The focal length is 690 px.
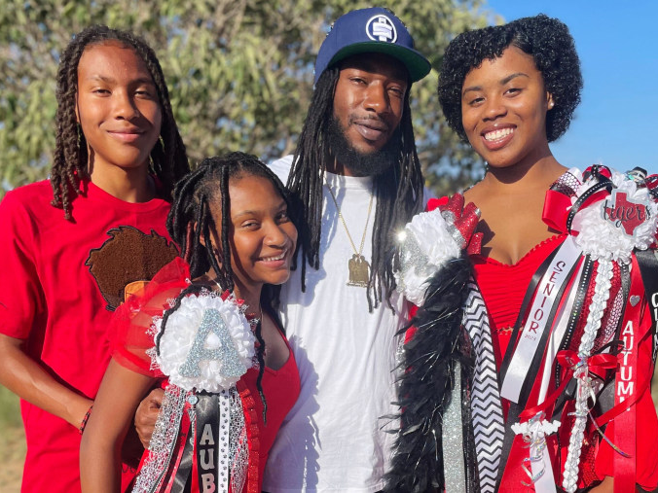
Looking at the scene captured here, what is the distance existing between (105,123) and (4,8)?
340cm

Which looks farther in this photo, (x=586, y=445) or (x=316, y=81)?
(x=316, y=81)

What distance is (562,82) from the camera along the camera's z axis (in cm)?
225

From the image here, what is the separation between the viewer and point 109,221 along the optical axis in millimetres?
2230

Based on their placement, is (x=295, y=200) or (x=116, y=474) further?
(x=295, y=200)

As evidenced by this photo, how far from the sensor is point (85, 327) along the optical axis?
2097 millimetres

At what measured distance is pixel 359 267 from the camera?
2352 mm

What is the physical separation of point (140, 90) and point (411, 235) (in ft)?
3.31

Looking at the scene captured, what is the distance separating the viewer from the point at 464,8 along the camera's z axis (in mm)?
6710

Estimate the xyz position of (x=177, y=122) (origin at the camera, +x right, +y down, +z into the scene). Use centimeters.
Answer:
(-100, -83, 458)

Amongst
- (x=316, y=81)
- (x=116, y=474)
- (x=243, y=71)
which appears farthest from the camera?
(x=243, y=71)

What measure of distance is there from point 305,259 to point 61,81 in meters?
1.01

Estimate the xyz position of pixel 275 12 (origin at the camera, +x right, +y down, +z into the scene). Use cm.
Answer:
(-43, -192, 565)

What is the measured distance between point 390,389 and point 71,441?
39.5 inches

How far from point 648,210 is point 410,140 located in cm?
96

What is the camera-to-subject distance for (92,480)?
179cm

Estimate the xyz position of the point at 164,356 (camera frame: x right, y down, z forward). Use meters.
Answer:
(-0.42, 0.28, 1.76)

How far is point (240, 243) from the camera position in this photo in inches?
80.6

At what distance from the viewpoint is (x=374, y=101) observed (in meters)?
2.47

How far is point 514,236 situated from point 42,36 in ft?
14.5

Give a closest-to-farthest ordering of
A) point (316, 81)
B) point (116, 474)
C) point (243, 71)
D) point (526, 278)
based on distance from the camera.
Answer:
1. point (116, 474)
2. point (526, 278)
3. point (316, 81)
4. point (243, 71)

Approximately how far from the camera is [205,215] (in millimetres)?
2063
